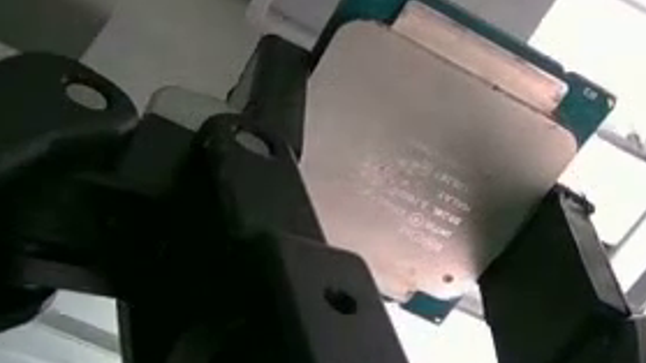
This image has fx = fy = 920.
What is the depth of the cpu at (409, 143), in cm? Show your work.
Actual size: about 4.2 cm
Edges: (307, 85), (532, 214)
Apparent size = sqrt((532 - 307)^2 + (214 - 85)^2) = 259 px
Depth = focal length * actual size / apparent size = 920 * 4.2 / 259 = 14.9 cm
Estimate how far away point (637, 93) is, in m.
0.28
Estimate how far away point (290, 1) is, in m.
0.25
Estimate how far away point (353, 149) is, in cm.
14.1
